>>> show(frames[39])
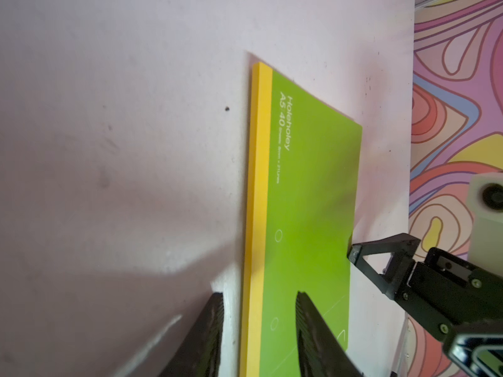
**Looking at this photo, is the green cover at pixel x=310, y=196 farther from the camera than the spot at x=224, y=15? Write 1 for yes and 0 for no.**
1

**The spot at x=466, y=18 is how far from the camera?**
41.2 centimeters

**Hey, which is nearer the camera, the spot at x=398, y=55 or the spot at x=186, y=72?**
the spot at x=186, y=72

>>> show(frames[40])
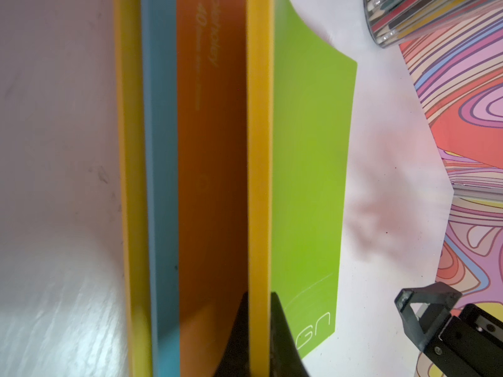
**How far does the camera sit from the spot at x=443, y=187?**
53.6 centimeters

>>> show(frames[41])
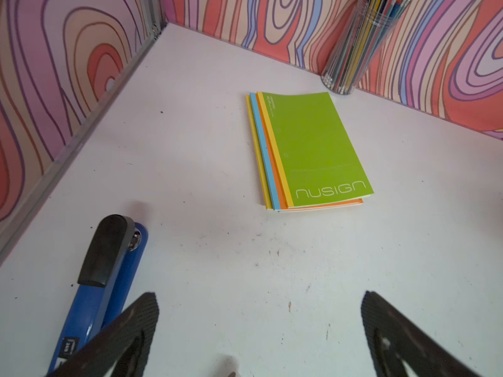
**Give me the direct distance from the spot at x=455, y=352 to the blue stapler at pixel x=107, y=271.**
44.2 centimeters

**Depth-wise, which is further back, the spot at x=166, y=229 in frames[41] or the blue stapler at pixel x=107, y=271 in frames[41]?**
the spot at x=166, y=229 in frames[41]

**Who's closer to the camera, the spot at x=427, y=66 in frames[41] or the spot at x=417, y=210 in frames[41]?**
the spot at x=417, y=210 in frames[41]

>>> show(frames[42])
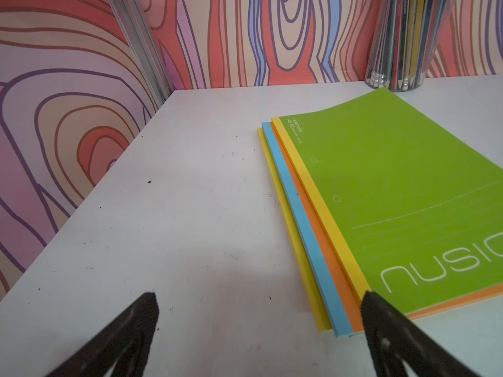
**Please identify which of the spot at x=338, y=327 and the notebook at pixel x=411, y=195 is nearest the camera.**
the spot at x=338, y=327

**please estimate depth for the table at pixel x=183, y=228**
21.4 centimeters

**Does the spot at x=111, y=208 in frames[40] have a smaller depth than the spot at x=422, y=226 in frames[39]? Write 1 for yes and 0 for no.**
1

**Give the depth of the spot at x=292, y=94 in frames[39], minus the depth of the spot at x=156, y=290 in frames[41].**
-12.6 centimeters

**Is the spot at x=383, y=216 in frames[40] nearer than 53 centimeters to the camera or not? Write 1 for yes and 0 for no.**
1

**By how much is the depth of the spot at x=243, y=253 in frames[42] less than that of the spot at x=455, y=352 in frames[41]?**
9.5 centimeters

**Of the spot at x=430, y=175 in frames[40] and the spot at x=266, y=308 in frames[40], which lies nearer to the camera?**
the spot at x=266, y=308 in frames[40]

